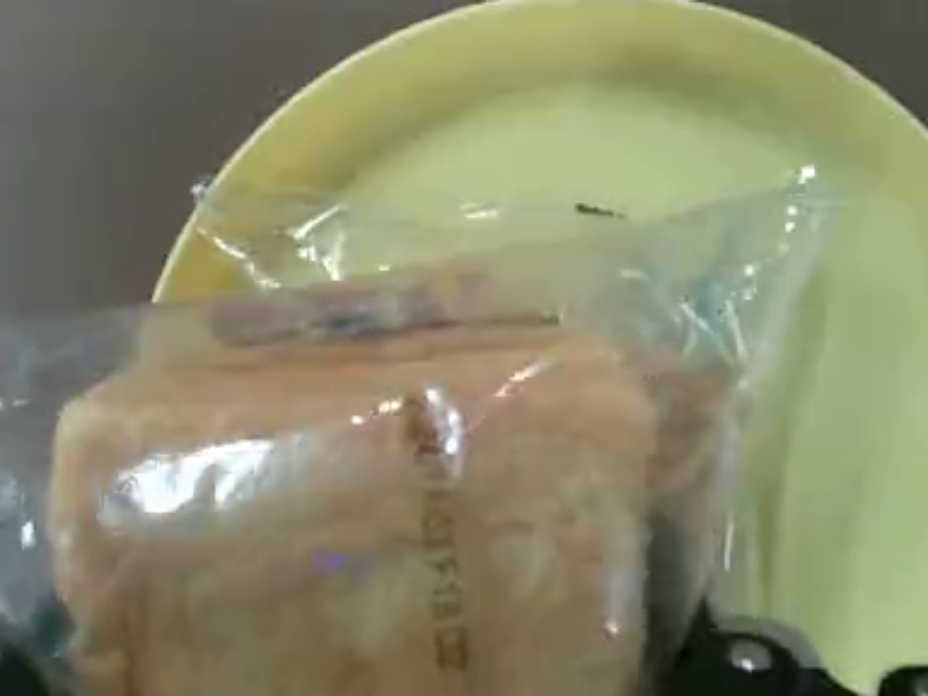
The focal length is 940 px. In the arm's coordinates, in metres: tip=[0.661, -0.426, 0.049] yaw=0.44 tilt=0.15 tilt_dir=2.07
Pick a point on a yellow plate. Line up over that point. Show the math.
Yellow plate: at (907, 462)
Spot straight below the gripper: (401, 539)
Error right in the picture ≈ 0.103 m
Error up in the picture ≈ 0.003 m
Picture right, in the arm's axes = (cos(yaw), sin(yaw)) = (cos(0.44), sin(0.44)) = (0.905, 0.426)
Picture up, in the arm's axes = (-sin(yaw), cos(yaw)) = (-0.426, 0.905)
Move = error right × picture right + error up × picture up = 0.103 × (0.905, 0.426) + 0.003 × (-0.426, 0.905) = (0.092, 0.047) m
New position = tip + move = (0.661, -0.426) + (0.092, 0.047) = (0.753, -0.379) m
Distance to move = √(0.092² + 0.047²) = 0.103 m
Lined up to begin with (within 0.02 m)? 0.103 ≥ 0.02, so no
